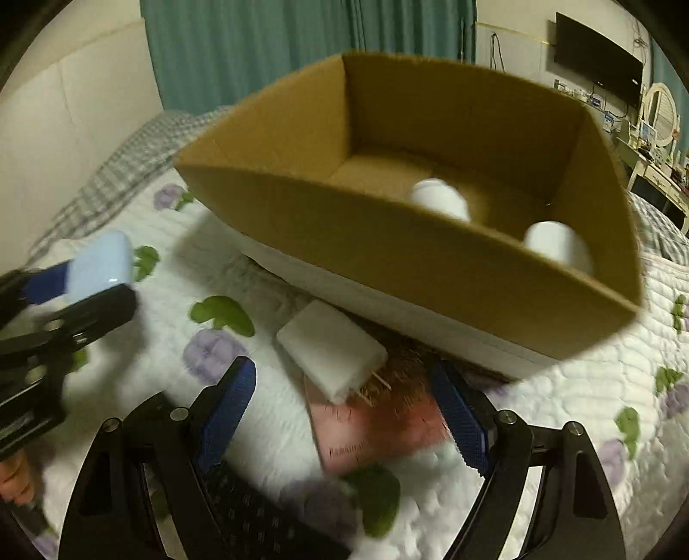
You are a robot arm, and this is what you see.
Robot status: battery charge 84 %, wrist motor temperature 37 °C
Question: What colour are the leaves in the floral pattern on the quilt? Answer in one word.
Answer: Green

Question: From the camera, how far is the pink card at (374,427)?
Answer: 12.9 cm

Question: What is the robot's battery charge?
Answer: 84 %

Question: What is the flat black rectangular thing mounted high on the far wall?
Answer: A television

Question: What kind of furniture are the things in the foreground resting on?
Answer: A bed

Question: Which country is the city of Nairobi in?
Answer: Nairobi is in Kenya.

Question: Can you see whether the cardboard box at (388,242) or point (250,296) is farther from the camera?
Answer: point (250,296)

